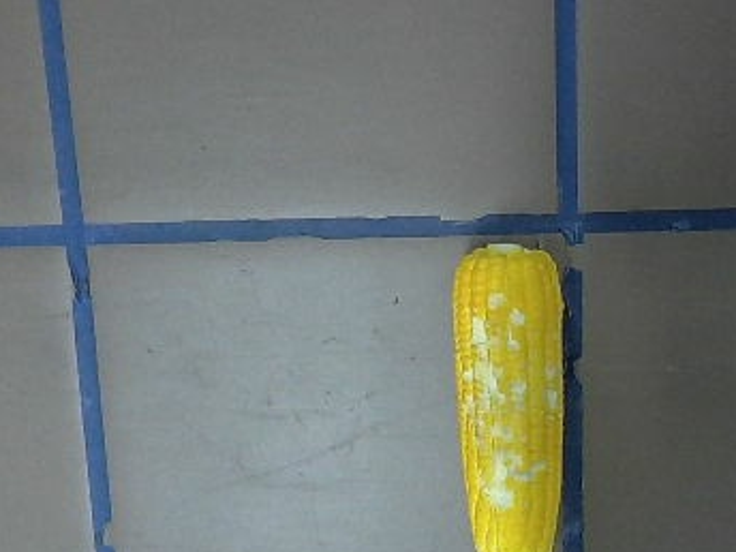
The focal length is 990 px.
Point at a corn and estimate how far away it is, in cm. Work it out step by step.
Location: (508, 298)
Endpoints: (461, 433), (561, 430)
Span in pixels = sqrt((561 - 461)**2 + (433 - 430)**2) = 100 px
True span ~ 4.6 cm
Distance = focal length * true span / span in pixels = 990 * 4.6 / 100 = 45.5 cm
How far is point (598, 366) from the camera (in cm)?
48.7
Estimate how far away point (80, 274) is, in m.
0.478
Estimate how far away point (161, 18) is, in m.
0.455
